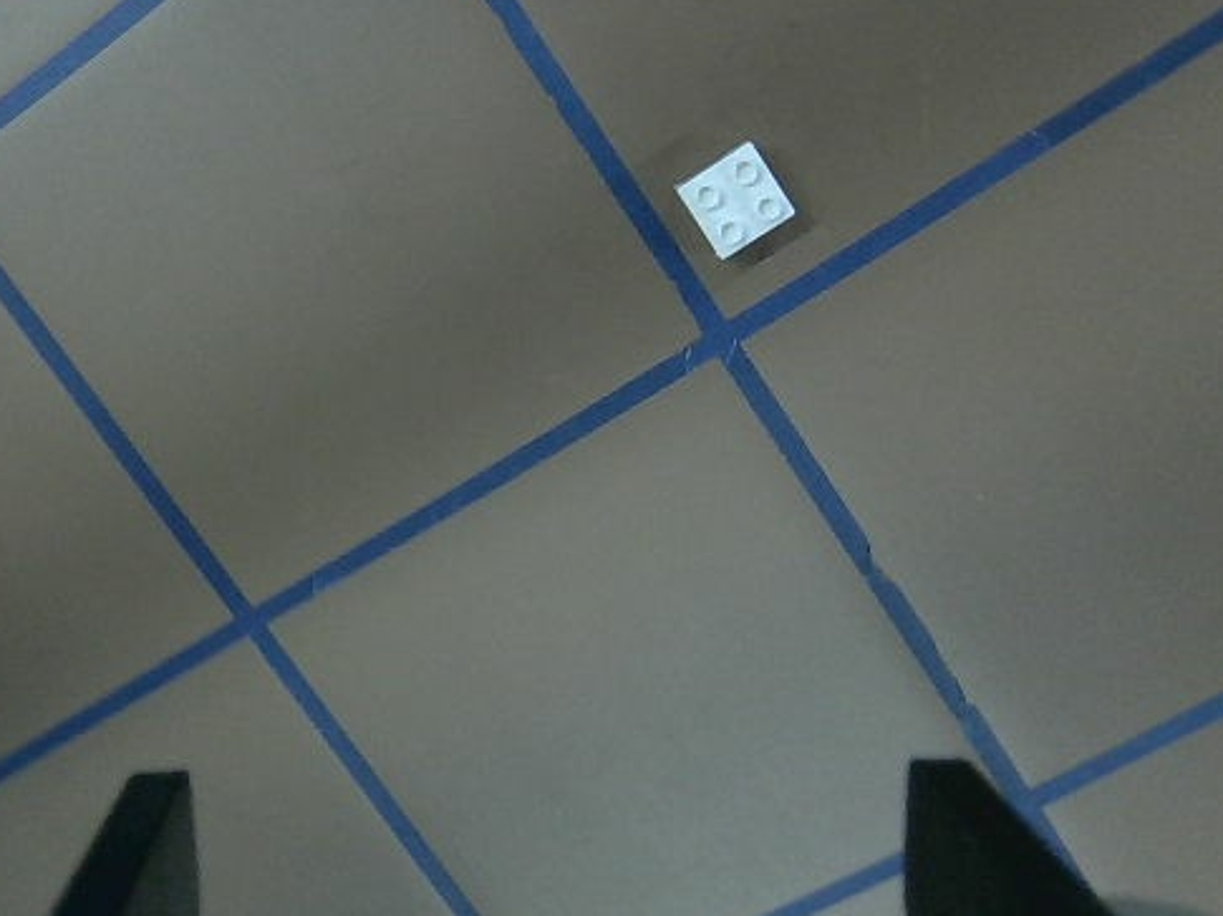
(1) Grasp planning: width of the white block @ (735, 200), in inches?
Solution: Close to 1.2 in.
